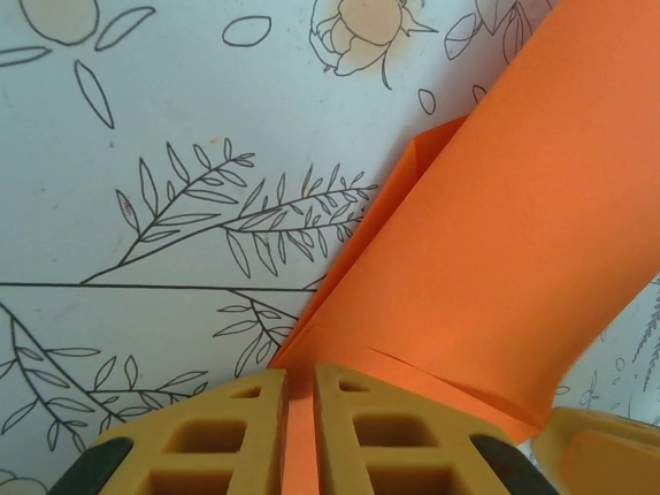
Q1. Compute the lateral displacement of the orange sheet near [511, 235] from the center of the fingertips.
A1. right 0.050 metres

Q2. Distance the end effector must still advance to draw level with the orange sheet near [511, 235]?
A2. 0.026 metres

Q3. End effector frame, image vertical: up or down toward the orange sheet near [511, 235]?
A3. up

